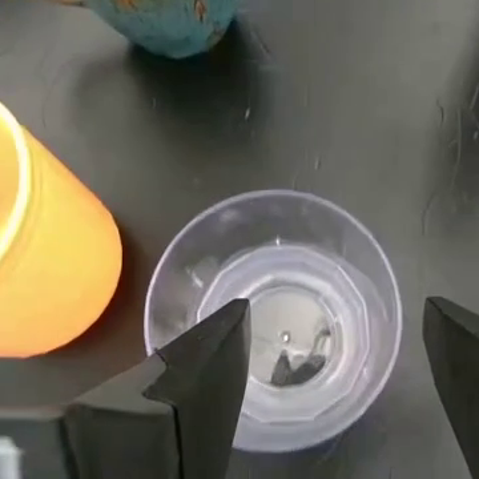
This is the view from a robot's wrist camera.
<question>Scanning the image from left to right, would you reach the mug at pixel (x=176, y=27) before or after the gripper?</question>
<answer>before</answer>
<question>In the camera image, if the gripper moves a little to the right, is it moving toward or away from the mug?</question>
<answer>away from</answer>
